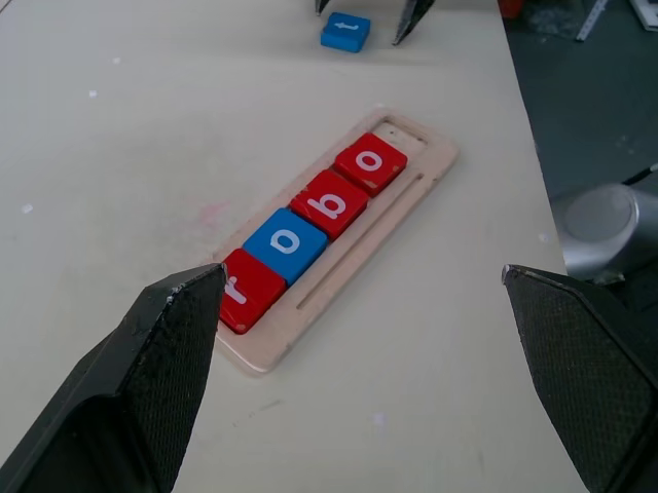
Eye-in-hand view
Question: What's the depth to the spot at [425, 151] (centimeters)?
Answer: The camera sees the spot at [425, 151] at a depth of 24.7cm.

Question: Which one is farther, camera-wise: the spot at [454, 227] or the spot at [152, 413]?
Answer: Between the spot at [454, 227] and the spot at [152, 413], the object deeper in the scene is the spot at [454, 227].

Question: Depth of the spot at [492, 45] from the viewer (centimeters)?
Answer: The camera sees the spot at [492, 45] at a depth of 31.2cm.

